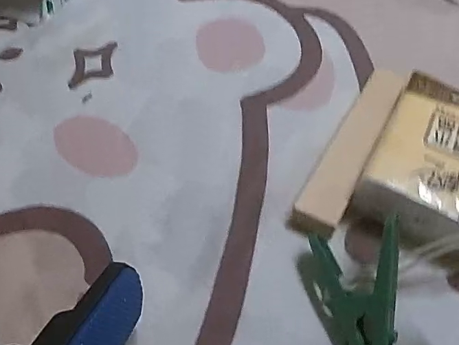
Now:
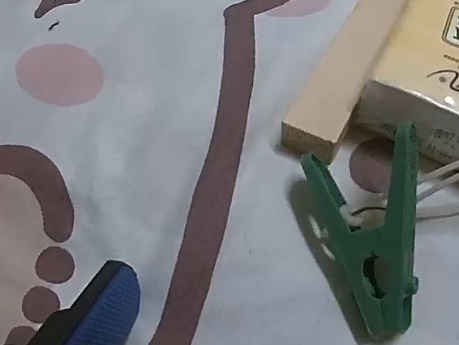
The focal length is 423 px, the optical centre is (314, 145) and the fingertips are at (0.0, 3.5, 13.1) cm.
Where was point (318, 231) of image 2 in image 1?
[321, 295]
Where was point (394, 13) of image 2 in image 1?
[385, 114]
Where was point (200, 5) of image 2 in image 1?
[217, 93]
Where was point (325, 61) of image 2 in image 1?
[327, 156]
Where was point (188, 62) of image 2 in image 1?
[210, 146]
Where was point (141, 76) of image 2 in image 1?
[168, 156]
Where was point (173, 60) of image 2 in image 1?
[197, 144]
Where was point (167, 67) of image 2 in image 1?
[192, 150]
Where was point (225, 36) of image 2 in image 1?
[242, 126]
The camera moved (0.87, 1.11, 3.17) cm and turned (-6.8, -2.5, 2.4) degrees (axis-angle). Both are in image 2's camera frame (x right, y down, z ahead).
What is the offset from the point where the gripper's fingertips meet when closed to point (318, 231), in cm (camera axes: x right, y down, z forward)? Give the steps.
Match in image 1: (321, 295)
Lens distortion: small
Without the rotation = (321, 295) rotated by (6.8, 2.5, -2.4) degrees = (344, 240)
Parallax in x = 344 - 318 = 26 px
Pixels from centre = 344 - 314 = 30 px
Depth = (focal length * move right - pixels from centre * move ahead) / parallax = (423 * 0.87 - 30 * 3.17) / 26 = (368.01 - 95.1) / 26 = 272.91 / 26 = 10.5 cm
Right of the camera = (x - centre x) * depth / focal length = (318 - 314) * 10.5 / 423 = 0.1 cm
Down from the camera = (y - centre y) * depth / focal length = (231 - 145) * 10.5 / 423 = 2.1 cm
Offset = (right, down, depth) - fingertips = (0.1, 2.1, 10.5) - (0.0, 3.5, 13.1) = (0.1, -1.4, -2.6) cm
If I closed now, would that point be between the fingertips? no
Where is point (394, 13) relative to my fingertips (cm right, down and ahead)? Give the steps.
Match in image 1: (385, 114)
Lens distortion: too large to triangulate
Depth: about 15.1 cm
Right of the camera: about 3.0 cm
Down from the camera: about -4.9 cm
Offset = (right, down, depth) - fingertips = (3.0, -4.9, 15.1) - (0.0, 3.5, 13.1) = (3.0, -8.4, 2.0) cm
If I closed now, would that point be between the fingertips? no
